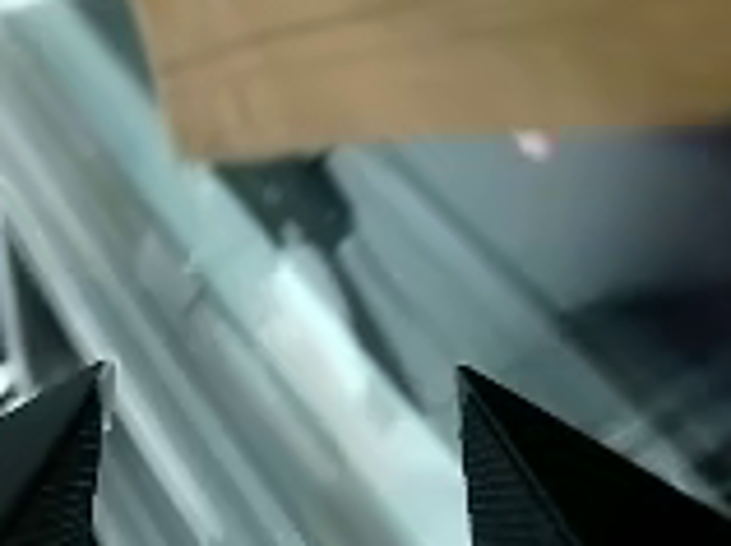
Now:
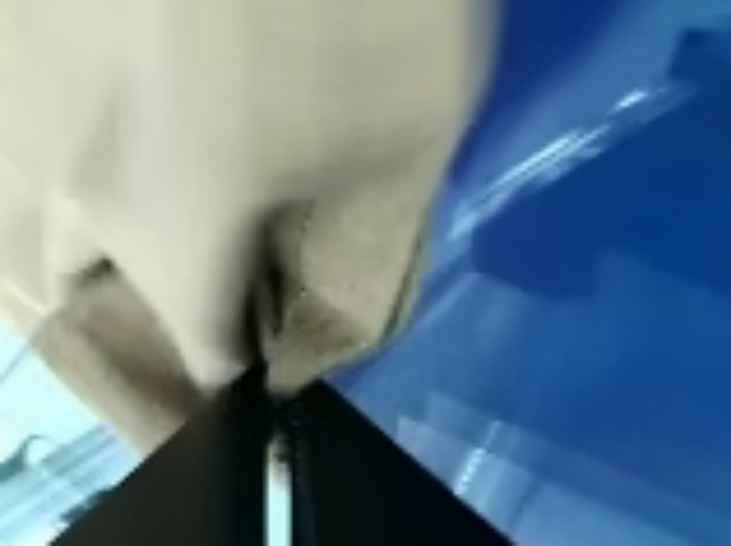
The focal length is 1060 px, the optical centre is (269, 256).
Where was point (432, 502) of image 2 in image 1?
on the gripper
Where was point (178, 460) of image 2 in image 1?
on the gripper
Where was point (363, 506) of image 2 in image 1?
on the gripper
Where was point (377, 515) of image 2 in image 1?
on the gripper
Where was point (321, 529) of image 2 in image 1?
on the gripper
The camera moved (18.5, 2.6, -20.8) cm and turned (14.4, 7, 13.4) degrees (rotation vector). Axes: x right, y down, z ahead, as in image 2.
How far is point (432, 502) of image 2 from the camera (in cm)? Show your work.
In image 1: it moves with the camera, so can't triangulate
Depth by eye ≈ 14.5 cm
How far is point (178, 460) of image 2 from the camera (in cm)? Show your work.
In image 1: it moves with the camera, so can't triangulate
Depth by eye ≈ 15.3 cm
